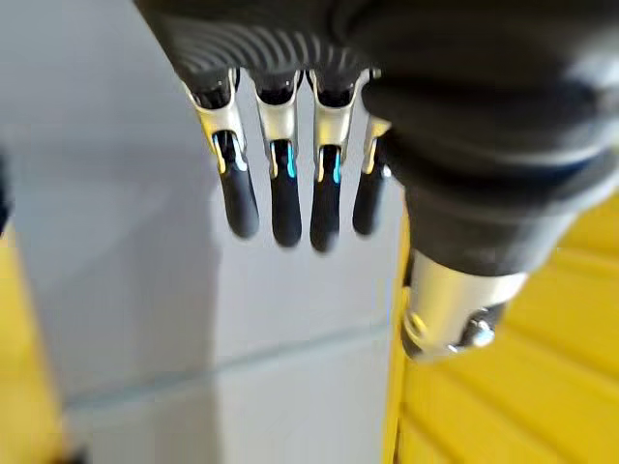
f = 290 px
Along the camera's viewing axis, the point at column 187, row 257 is 66 centimetres out.
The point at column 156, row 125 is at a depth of 57 centimetres.
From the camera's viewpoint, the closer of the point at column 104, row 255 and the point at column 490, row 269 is the point at column 490, row 269.
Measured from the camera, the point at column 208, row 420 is 79 centimetres away.
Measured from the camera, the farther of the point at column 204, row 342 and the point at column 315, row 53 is the point at column 204, row 342.
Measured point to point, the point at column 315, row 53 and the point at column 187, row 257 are 67 centimetres apart.
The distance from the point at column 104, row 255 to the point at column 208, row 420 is 52 centimetres.
